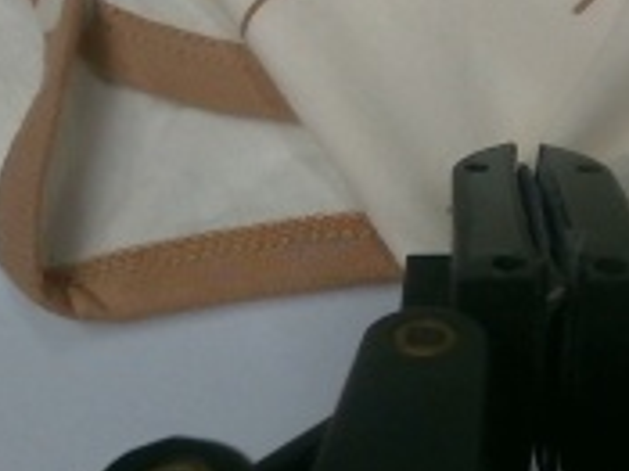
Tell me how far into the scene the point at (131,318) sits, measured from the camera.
Approx. 121 mm

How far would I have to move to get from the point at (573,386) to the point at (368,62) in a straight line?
Approx. 66 mm

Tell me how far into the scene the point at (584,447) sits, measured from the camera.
Approx. 77 mm

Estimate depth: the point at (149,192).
Approx. 127 mm

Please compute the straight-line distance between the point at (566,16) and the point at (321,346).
Approx. 64 mm

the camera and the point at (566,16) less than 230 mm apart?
Yes

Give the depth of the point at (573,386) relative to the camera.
Approx. 76 mm

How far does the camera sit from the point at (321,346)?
Approx. 112 mm

